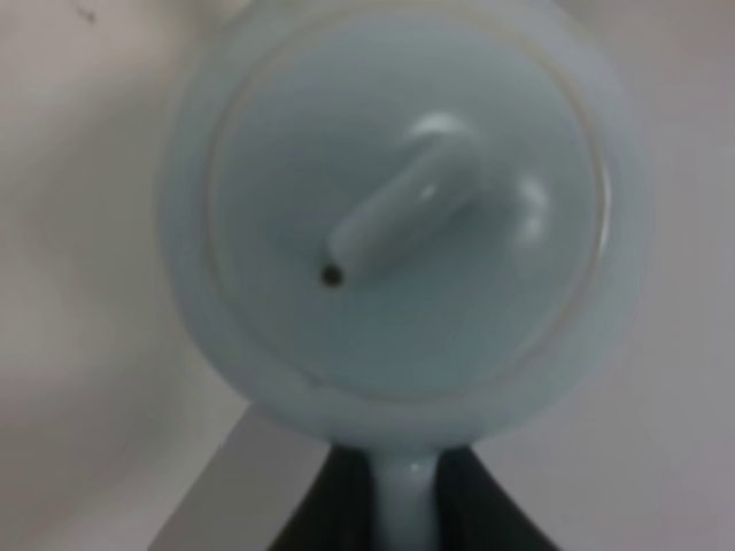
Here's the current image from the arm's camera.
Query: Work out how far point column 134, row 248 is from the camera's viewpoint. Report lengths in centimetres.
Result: Around 20.3 cm.
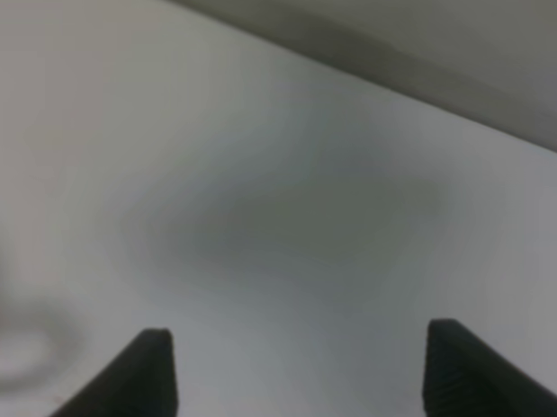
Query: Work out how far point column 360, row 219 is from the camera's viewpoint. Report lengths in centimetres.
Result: Around 28.3 cm.
